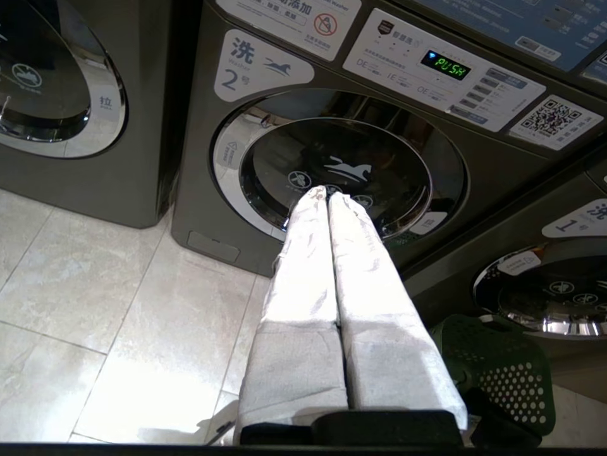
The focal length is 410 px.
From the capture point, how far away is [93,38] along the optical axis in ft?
2.307

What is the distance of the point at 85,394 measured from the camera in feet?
3.546

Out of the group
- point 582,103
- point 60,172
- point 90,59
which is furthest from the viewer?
point 60,172

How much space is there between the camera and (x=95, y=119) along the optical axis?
0.875 m

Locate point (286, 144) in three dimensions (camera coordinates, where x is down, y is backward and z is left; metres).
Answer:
(-0.169, -0.842, 0.036)

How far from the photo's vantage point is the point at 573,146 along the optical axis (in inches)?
28.05

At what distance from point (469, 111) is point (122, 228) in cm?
106.9

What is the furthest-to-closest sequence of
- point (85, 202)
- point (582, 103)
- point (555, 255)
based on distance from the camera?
point (85, 202)
point (555, 255)
point (582, 103)

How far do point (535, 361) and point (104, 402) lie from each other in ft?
4.115

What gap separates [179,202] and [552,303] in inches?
40.86

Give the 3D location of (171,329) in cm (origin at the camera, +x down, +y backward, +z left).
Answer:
(30.5, -122.8, 39.9)

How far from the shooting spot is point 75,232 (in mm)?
1248

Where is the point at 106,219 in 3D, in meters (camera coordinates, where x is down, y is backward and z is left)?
(-0.027, -1.273, 0.618)

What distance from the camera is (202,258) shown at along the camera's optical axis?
134.7 cm

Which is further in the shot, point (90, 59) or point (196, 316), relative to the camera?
point (196, 316)

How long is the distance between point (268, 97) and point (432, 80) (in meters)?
0.275

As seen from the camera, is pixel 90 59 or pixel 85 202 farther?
pixel 85 202

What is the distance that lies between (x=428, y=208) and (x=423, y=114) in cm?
28.7

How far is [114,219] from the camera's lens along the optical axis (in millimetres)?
1266

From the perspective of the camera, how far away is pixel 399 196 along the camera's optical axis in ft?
3.039

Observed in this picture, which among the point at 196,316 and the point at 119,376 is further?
the point at 196,316

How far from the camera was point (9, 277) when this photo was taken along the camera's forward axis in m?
1.138

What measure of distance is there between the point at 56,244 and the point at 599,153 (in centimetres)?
136.0
